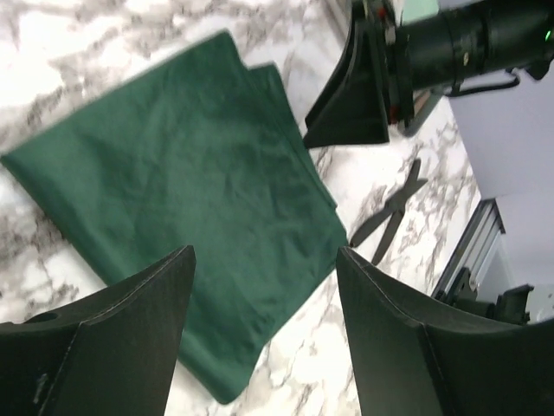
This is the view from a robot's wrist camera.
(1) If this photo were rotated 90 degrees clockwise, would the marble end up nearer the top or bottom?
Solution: Top
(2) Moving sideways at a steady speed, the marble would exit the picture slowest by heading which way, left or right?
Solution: Right
